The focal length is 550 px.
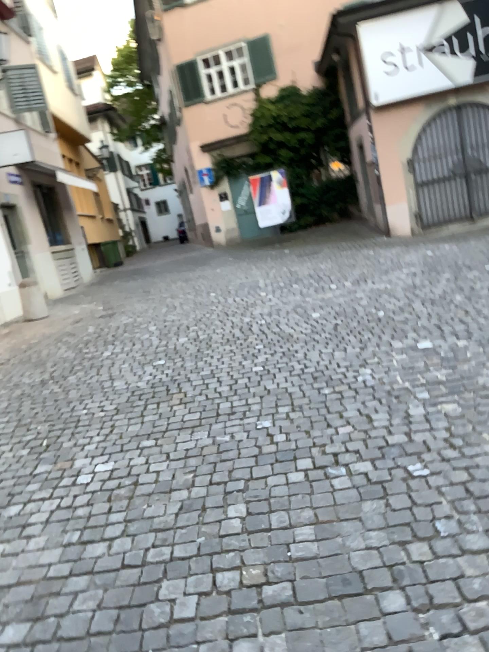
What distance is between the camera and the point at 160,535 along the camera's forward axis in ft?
7.87

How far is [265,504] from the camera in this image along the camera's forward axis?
249 cm

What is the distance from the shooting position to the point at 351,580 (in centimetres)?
192

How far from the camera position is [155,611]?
195 cm

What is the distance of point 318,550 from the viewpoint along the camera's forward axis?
6.93 ft

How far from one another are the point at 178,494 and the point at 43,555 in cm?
66

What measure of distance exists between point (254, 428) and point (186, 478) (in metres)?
0.64

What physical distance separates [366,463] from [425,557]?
0.73m

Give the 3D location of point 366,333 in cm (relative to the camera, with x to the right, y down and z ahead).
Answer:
(109, 13, 486)

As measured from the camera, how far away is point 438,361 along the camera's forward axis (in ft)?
12.8

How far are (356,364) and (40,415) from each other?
8.06 feet

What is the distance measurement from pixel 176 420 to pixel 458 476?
6.21ft

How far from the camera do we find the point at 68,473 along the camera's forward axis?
10.4 feet

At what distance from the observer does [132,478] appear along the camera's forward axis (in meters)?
2.96

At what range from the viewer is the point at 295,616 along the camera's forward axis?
1809 mm

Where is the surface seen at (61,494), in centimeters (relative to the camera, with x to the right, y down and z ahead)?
(-97, 94, 293)

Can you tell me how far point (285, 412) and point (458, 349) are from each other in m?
1.51

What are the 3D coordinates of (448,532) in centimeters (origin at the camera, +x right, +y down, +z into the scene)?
(78, 81, 208)
